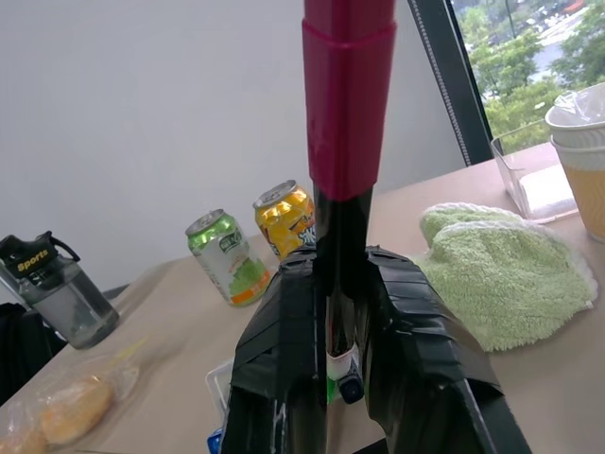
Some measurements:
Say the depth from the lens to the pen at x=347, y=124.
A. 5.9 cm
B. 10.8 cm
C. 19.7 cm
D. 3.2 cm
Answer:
A
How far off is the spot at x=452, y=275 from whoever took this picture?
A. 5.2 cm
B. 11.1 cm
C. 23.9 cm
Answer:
C
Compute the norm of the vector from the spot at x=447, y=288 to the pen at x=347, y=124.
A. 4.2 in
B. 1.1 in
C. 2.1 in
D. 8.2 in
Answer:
D
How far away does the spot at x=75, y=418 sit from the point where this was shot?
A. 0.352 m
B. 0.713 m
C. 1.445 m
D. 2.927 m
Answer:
A
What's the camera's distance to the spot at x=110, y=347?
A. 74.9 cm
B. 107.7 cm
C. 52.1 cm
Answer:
C
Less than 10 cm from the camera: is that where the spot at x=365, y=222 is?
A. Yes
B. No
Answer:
A
